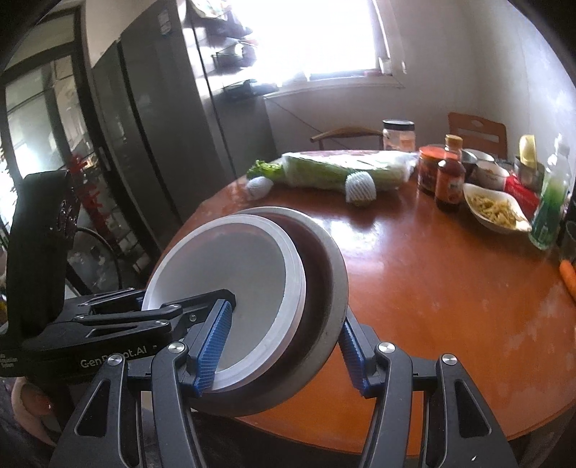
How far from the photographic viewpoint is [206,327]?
0.303 ft

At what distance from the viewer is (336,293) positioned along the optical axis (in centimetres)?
10.4

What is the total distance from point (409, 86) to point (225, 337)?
5.000ft

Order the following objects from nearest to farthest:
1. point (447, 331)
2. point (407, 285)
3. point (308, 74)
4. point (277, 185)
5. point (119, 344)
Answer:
point (119, 344), point (447, 331), point (407, 285), point (277, 185), point (308, 74)

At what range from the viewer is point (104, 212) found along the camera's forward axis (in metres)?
1.233

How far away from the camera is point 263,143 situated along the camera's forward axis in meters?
1.299

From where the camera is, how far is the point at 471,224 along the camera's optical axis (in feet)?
1.045

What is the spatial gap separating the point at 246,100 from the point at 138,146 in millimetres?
695

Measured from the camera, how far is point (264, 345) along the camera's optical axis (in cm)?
8.7

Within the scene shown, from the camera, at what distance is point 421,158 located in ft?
1.306

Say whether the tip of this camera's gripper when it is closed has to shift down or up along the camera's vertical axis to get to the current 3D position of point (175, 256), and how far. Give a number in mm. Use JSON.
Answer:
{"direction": "up", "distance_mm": 29}

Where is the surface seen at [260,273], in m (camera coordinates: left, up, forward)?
(0.015, -0.018, 0.143)

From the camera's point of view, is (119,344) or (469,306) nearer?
(119,344)

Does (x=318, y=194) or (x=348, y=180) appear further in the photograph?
(x=318, y=194)

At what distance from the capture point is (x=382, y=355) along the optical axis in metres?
0.071

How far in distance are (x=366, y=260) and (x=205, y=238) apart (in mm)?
245

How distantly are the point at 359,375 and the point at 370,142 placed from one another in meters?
1.441

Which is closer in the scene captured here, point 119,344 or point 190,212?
point 119,344

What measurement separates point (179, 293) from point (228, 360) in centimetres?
6.1

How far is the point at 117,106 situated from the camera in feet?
3.353

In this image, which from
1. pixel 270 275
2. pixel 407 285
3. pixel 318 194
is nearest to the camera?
pixel 270 275

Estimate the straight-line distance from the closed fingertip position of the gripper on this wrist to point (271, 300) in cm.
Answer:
1.0

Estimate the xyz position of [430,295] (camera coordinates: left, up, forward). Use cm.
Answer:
(-19.2, -6.5, 24.2)

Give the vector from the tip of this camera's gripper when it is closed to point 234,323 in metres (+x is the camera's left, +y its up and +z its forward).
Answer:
(0.034, -0.015, 0.009)

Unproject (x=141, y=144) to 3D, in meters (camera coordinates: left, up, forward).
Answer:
(0.831, 0.595, 1.003)

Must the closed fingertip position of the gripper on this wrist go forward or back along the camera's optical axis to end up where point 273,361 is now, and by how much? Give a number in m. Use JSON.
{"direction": "back", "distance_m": 0.045}

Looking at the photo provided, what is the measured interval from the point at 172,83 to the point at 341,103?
98.2 centimetres
